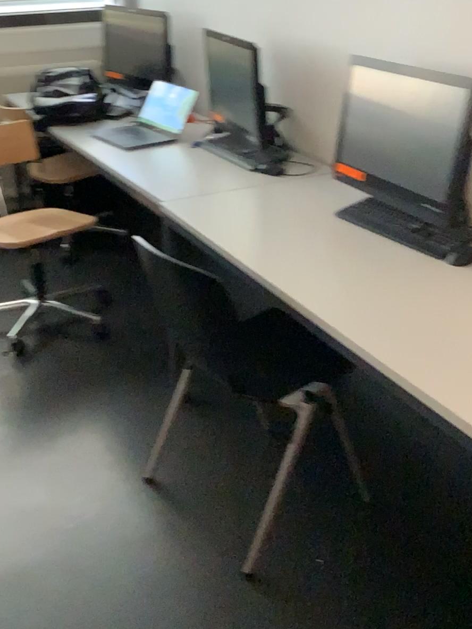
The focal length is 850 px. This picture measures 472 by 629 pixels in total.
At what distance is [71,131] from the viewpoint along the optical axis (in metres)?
3.58

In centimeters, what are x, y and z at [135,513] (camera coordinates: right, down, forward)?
(-29, 56, 247)

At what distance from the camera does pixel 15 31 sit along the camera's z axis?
4.63 metres

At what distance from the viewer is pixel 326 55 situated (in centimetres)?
292

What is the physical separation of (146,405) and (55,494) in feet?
1.77

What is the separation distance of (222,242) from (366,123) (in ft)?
1.81

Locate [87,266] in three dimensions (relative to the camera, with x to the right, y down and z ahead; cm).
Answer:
(-73, -24, 418)

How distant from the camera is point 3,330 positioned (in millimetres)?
3520

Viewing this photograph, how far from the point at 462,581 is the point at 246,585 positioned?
0.54 metres

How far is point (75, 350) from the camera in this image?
11.1 feet

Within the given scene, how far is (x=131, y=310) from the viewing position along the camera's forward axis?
3666 mm

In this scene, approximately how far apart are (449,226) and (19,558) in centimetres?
145

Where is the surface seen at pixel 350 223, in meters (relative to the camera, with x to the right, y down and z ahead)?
(0.34, -0.27, 2.51)

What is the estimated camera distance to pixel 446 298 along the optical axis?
203 centimetres

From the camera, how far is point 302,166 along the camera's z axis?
10.1 ft

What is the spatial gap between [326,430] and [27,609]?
107cm

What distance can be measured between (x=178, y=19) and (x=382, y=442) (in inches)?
90.9

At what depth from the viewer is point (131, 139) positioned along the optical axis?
3.53 m
